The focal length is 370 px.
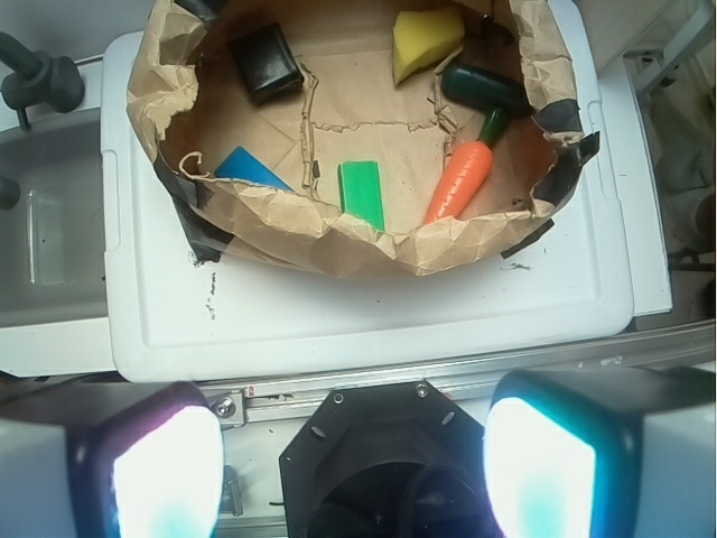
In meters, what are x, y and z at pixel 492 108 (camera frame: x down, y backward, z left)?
(-0.129, -0.280, -0.118)

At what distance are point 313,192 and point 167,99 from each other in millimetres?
129

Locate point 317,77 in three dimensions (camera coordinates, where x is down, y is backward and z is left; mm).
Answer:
(-163, -301, 19)

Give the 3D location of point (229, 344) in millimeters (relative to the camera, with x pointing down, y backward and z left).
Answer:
(55, -289, 88)

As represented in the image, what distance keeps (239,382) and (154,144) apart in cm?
18.5

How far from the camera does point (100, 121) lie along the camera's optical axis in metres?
0.305

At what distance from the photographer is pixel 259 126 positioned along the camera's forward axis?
0.981 ft

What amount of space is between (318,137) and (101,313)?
228 mm

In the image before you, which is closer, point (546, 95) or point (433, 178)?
point (546, 95)

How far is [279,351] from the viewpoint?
289 mm

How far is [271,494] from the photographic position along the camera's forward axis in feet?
0.922

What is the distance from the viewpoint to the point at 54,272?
0.296 meters

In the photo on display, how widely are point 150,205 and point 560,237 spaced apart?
0.336m

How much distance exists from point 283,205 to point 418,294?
5.94 inches

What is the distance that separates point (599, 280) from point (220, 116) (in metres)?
0.341

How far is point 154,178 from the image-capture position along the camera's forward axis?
0.297 meters

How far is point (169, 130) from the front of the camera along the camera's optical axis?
0.187 meters

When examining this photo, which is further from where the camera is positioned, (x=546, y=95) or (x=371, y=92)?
(x=371, y=92)

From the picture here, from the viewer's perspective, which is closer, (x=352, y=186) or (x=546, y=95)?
(x=546, y=95)

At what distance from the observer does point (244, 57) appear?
276 millimetres

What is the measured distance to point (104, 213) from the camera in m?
0.298
